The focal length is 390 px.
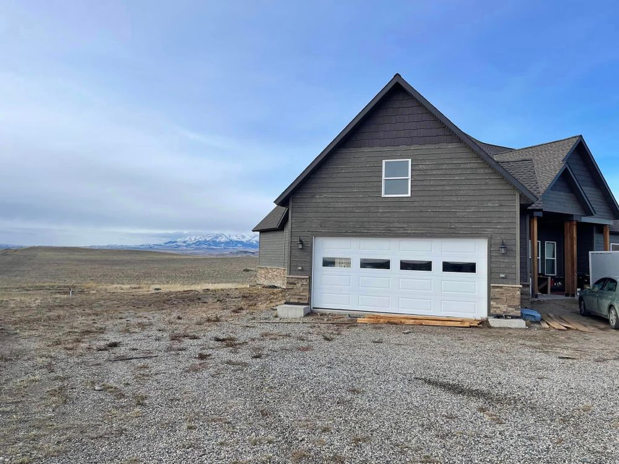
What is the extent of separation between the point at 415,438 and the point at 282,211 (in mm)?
20172

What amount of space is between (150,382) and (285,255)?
48.7ft

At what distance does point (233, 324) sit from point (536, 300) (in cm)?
1187

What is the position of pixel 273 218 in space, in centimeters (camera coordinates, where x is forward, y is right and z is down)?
(2425, -219, -82)

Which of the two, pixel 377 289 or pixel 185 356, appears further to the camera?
pixel 377 289

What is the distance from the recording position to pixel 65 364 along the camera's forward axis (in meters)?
7.42

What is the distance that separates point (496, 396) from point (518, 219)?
6.92 metres

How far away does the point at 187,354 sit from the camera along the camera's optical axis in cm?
816

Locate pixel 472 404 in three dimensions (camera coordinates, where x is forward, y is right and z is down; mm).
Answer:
(5387, 2233, 2360)

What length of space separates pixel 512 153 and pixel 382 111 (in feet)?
37.6

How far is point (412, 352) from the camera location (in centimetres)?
821

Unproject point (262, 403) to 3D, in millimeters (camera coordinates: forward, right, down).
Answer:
(5398, -650, 2357)

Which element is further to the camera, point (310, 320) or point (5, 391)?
point (310, 320)

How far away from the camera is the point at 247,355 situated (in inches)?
314

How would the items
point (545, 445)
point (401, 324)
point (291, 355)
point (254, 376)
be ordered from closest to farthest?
point (545, 445) < point (254, 376) < point (291, 355) < point (401, 324)

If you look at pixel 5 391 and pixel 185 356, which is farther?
pixel 185 356

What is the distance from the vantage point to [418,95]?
11.9 meters

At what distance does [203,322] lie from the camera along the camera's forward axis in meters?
11.9

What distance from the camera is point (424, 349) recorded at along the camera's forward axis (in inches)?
337

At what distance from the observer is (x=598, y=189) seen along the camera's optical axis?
18953 millimetres

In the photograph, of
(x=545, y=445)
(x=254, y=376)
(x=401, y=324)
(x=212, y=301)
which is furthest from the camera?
(x=212, y=301)

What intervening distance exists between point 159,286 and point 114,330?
48.5ft

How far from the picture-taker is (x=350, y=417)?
493 centimetres
